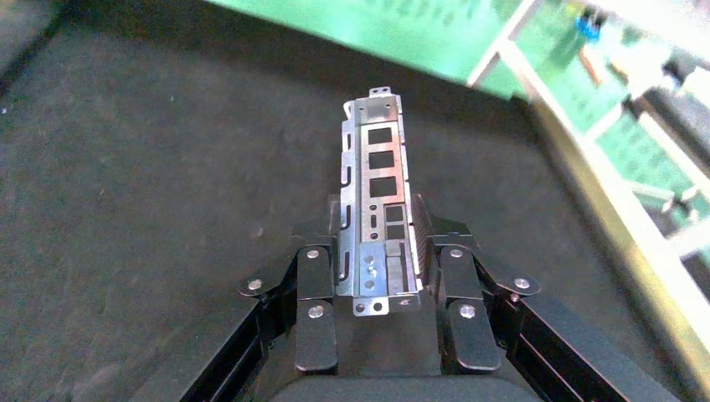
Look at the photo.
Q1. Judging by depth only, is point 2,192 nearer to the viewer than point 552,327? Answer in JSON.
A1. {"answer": false}

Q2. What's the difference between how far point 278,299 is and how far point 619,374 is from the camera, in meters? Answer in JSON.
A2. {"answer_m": 0.033}

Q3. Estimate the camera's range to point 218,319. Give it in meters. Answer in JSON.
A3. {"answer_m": 0.090}

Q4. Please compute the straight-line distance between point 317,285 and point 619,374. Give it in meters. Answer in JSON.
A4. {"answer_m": 0.072}

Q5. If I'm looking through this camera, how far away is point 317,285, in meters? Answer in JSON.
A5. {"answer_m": 0.103}

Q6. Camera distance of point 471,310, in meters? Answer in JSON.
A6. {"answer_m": 0.092}

